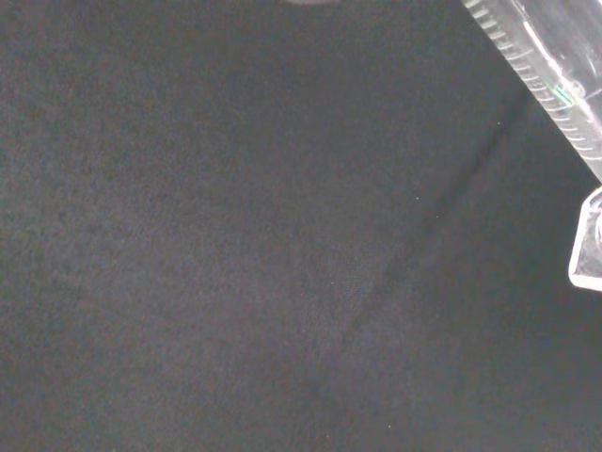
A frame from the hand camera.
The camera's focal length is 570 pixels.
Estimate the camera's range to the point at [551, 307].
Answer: 363 millimetres
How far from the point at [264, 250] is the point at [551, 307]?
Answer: 188 millimetres
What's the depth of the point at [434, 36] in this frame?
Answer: 296 millimetres
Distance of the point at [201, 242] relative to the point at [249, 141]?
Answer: 58 millimetres
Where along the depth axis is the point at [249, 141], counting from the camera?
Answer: 289 millimetres
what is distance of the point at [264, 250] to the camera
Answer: 307 millimetres
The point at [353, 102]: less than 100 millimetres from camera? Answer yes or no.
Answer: no
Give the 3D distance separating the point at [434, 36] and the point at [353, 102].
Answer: 53 millimetres
